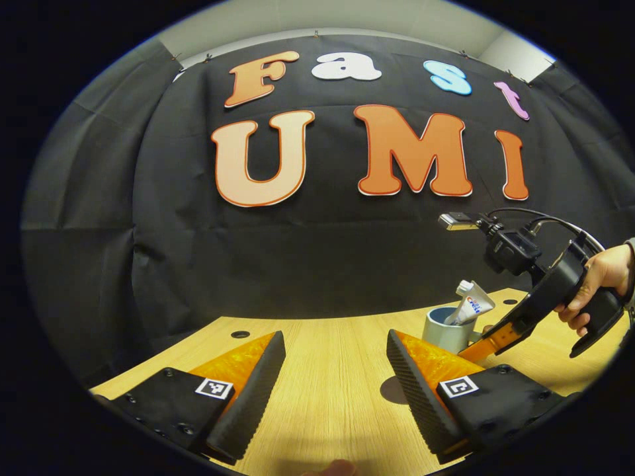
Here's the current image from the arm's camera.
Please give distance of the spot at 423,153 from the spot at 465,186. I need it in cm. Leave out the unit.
17.8
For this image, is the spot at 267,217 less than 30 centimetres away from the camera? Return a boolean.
false
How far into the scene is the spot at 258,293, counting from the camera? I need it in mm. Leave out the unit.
555
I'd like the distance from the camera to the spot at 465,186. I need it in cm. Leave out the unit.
51.5
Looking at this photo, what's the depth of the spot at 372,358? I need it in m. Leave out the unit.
0.394
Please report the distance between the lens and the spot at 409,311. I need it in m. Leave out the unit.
0.557
